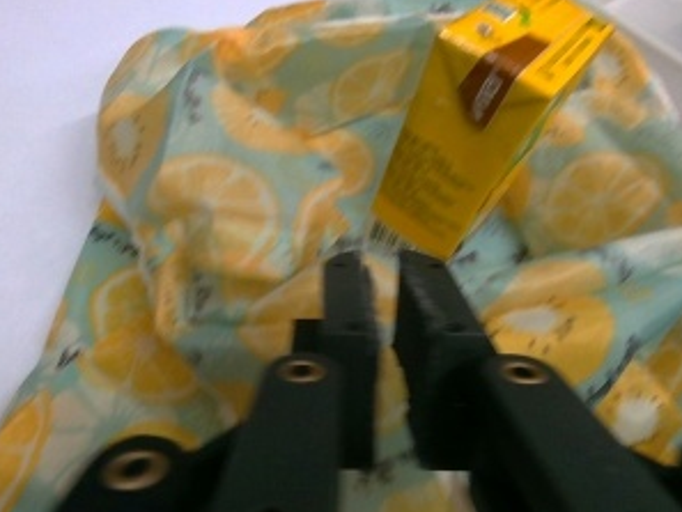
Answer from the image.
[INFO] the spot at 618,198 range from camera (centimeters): 21
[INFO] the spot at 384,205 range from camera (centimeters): 21
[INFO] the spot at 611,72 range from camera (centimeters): 28
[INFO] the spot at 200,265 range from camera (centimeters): 16
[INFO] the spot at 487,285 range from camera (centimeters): 14
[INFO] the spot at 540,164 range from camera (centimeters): 24
